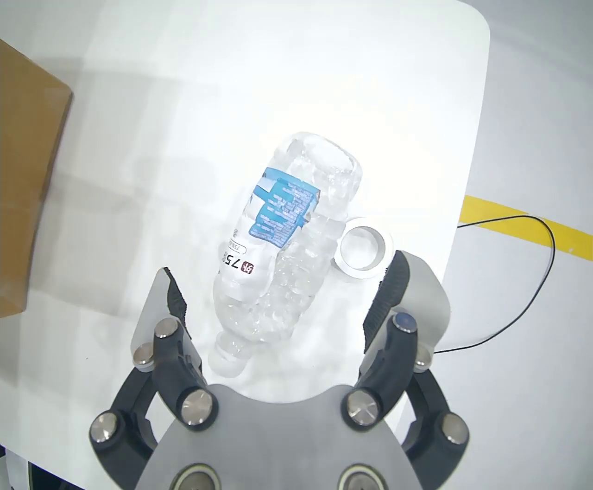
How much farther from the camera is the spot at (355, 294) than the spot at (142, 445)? 0.131 meters.
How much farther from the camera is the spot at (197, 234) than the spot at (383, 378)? 0.133 meters.
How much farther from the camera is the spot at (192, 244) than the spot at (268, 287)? 0.052 meters.
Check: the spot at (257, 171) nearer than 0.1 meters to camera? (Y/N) N.
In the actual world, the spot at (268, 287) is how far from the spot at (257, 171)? 0.104 meters.
